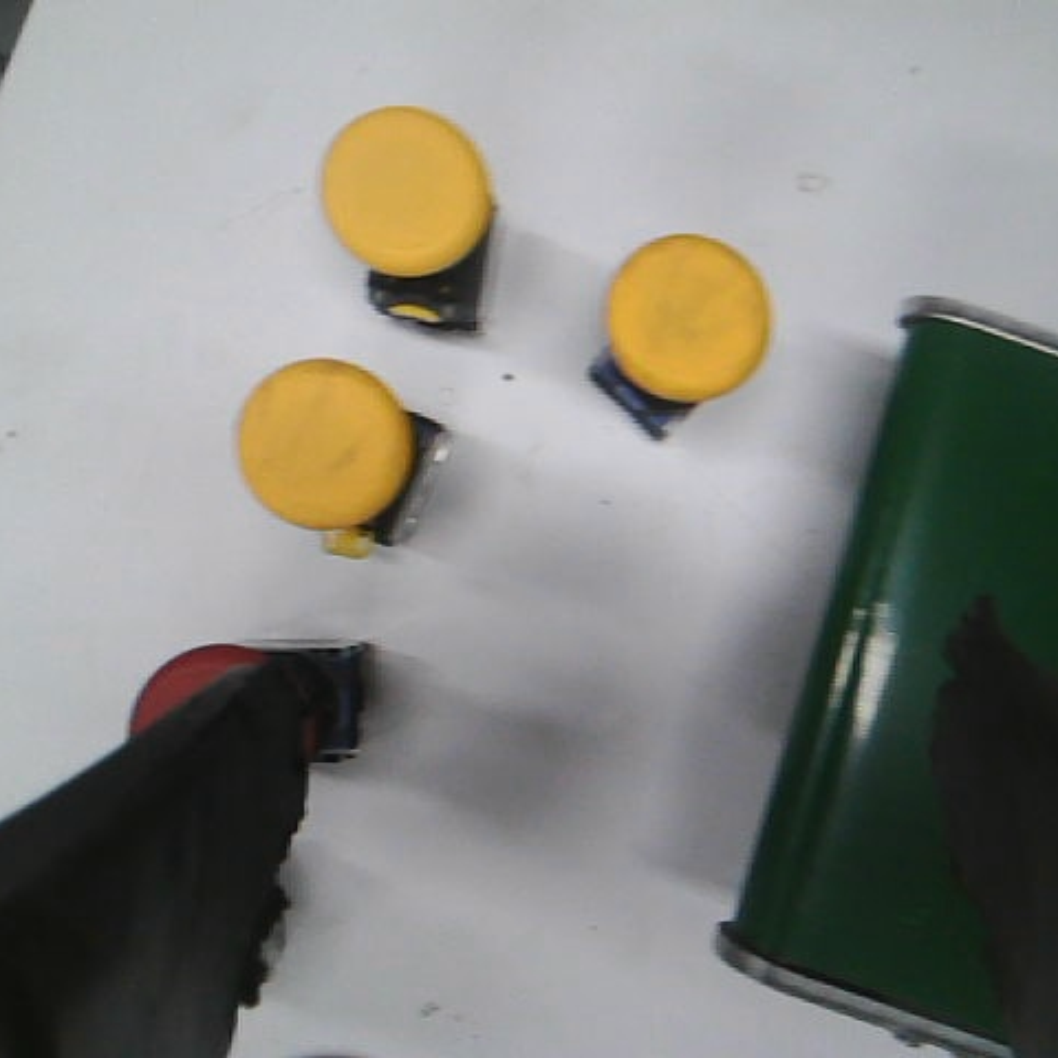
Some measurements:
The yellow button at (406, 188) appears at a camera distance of 24.3cm.
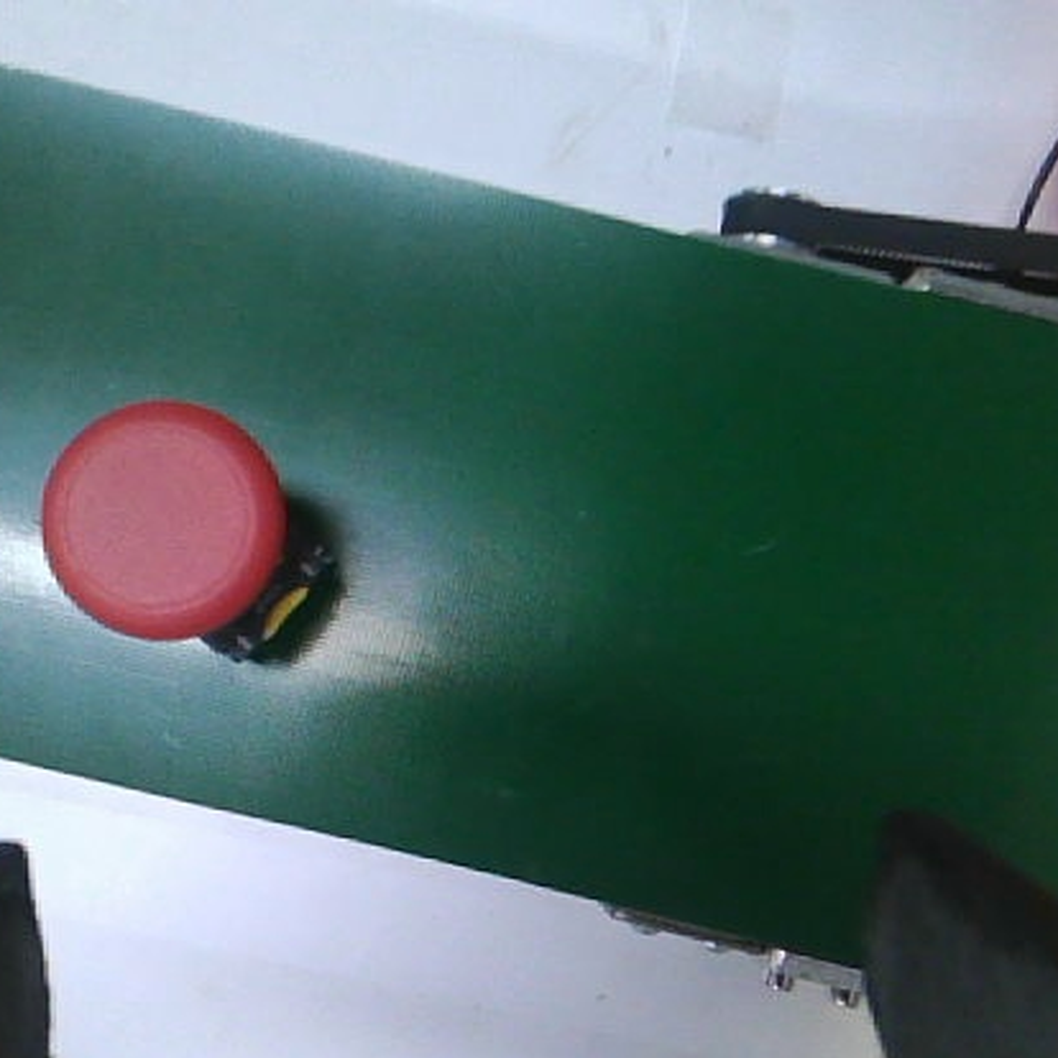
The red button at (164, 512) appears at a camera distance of 19.1cm.
